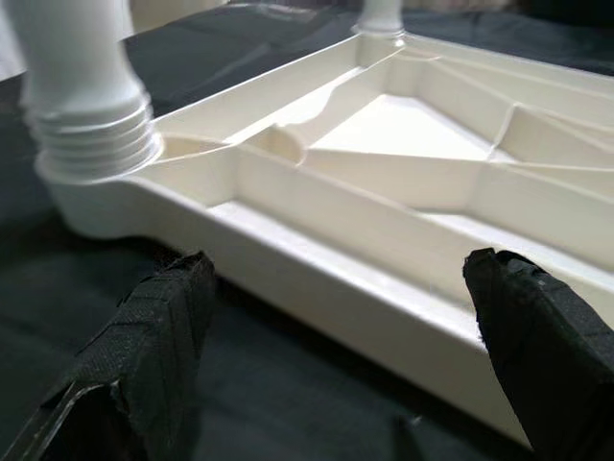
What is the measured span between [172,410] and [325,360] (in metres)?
0.074

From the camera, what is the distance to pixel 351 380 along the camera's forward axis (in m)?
0.133

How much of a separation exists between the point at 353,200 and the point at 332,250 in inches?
1.07

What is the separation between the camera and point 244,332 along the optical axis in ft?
0.470

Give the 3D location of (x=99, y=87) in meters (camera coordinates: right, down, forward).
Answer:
(-0.078, -0.052, 0.144)

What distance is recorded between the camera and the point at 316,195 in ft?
0.579

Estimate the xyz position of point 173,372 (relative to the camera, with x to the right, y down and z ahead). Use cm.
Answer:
(-2.6, 2.8, 7.4)

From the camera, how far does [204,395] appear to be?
125 millimetres

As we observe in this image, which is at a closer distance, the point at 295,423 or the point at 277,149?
the point at 295,423

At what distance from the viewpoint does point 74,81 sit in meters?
0.139

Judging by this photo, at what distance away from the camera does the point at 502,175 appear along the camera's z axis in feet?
0.644

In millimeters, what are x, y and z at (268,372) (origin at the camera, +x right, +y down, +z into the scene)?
(-14, 50, 132)

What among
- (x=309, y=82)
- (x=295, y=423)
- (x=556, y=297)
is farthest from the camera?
(x=309, y=82)

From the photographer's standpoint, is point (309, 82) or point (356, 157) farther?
point (309, 82)

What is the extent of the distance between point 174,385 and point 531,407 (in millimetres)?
68

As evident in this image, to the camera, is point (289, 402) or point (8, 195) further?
point (8, 195)

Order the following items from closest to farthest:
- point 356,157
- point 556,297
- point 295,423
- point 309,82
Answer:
point 556,297 → point 295,423 → point 356,157 → point 309,82

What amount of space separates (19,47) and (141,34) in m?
0.345

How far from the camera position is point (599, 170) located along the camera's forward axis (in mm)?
205

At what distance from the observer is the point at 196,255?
3.73 inches

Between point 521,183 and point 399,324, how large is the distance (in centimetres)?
12.0

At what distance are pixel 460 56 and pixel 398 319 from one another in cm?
33.2

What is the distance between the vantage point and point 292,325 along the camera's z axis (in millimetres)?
148
